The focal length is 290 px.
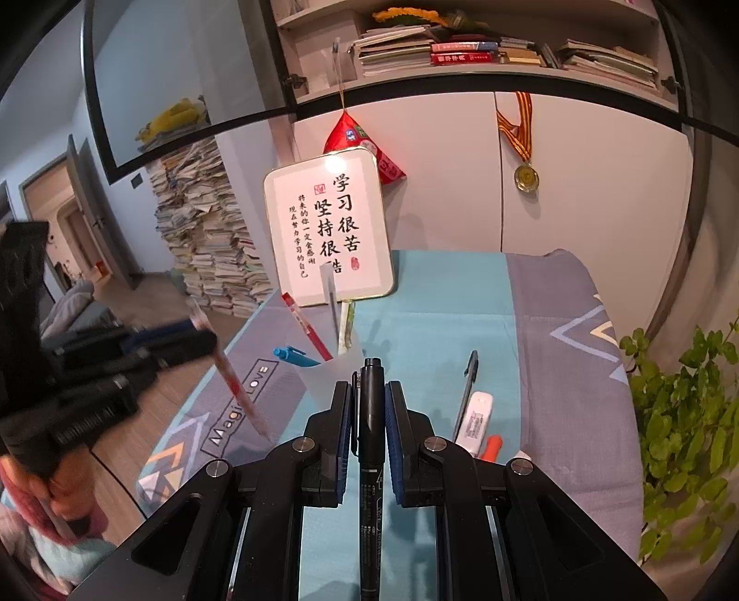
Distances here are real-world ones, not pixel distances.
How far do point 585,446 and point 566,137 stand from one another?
58.3 centimetres

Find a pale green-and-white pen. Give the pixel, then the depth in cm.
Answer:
(345, 328), 26.6 cm

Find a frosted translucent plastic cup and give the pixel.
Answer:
(330, 377)

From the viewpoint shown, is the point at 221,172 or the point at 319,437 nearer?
the point at 319,437

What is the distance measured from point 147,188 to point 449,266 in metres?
2.35

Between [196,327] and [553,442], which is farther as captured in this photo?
[553,442]

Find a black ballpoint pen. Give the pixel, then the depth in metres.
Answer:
(469, 380), 0.293 metres

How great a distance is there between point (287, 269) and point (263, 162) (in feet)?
1.42

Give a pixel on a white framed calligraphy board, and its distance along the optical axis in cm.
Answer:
(330, 231), 43.0 cm

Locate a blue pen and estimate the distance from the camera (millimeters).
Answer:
[291, 356], 224 millimeters

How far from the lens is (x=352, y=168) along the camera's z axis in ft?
1.31

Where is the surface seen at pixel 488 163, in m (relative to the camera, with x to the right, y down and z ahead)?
(0.269, -0.338, 0.526)

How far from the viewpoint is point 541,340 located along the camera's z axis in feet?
1.04

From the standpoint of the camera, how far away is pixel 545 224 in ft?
1.82

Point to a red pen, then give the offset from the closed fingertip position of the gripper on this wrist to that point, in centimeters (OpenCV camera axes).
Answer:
(304, 326), offset (-6.4, -2.6, 15.2)

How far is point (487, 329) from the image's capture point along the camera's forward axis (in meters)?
0.35

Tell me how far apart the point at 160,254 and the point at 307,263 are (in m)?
2.51

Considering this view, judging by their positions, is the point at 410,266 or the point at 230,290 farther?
the point at 230,290

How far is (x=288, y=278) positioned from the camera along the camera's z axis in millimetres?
461

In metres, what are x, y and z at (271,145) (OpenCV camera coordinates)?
(-0.252, -0.447, 0.621)

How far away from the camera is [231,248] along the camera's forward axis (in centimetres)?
111.8

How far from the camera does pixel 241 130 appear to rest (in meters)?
0.61

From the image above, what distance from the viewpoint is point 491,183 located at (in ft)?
1.82
